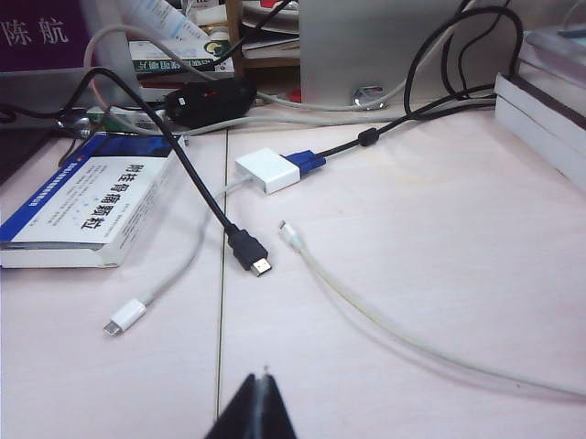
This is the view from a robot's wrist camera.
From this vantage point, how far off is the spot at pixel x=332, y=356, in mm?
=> About 244 millimeters.
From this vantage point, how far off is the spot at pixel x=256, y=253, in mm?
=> About 305 millimeters.
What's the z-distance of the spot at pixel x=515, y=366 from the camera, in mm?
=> About 236 millimeters.
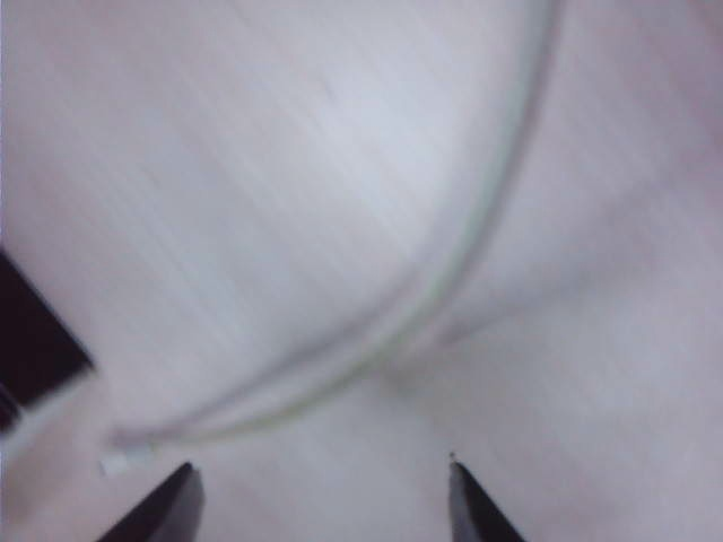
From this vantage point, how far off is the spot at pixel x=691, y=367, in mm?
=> About 99 millimeters.
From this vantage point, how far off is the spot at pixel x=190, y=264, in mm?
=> About 149 millimeters.
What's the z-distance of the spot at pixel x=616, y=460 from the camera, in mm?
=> About 114 millimeters.
